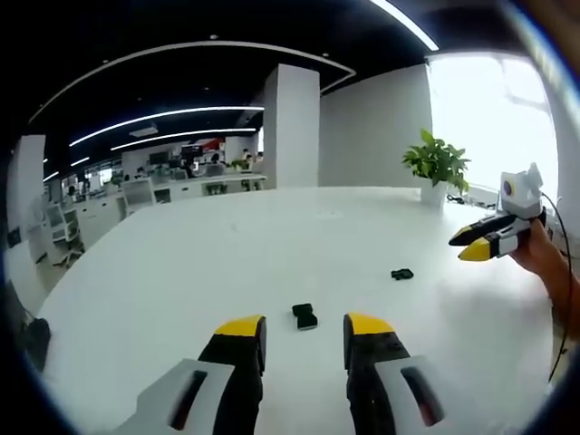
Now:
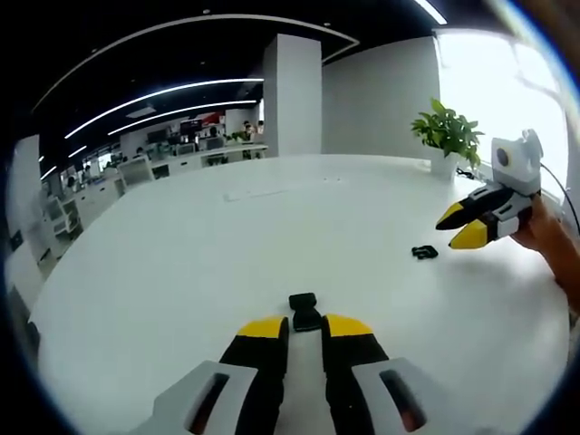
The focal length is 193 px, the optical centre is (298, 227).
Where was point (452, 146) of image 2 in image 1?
[440, 175]
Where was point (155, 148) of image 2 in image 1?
[156, 169]
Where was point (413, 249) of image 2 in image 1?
[392, 272]
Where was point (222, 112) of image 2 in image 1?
[222, 139]
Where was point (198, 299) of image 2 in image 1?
[220, 309]
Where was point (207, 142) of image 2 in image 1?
[207, 168]
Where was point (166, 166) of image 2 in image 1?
[167, 190]
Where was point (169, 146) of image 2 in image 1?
[169, 169]
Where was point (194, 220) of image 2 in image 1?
[207, 246]
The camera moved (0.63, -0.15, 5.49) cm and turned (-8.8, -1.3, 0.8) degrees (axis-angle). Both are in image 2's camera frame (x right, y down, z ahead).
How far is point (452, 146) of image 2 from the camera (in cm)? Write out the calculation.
In image 1: (440, 175)
Lens distortion: too large to triangulate
Estimated depth ≈ 54.9 cm
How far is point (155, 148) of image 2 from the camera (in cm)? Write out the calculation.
In image 1: (156, 169)
Lens distortion: too large to triangulate
Estimated depth ≈ 299.0 cm
